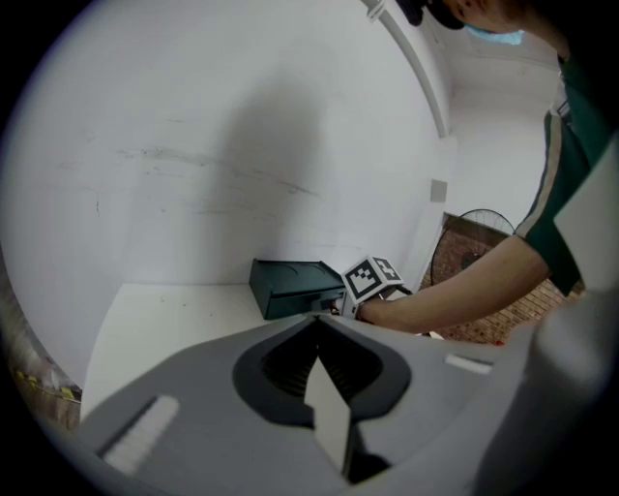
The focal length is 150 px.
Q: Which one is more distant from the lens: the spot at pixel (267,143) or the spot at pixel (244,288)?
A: The spot at pixel (244,288).
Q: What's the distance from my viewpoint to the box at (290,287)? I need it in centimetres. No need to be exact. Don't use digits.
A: Thirty-two centimetres.
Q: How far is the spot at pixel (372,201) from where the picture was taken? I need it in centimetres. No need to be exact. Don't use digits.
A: Fifty-nine centimetres.
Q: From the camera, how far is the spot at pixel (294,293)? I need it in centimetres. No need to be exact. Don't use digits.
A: Thirty-one centimetres.
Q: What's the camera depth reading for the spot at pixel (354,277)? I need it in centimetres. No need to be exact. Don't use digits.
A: Twenty-five centimetres.
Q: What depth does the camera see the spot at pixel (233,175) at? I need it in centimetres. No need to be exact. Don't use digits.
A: Twenty-eight centimetres.
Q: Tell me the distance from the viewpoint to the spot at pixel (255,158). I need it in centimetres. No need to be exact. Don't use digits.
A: Twenty-nine centimetres.
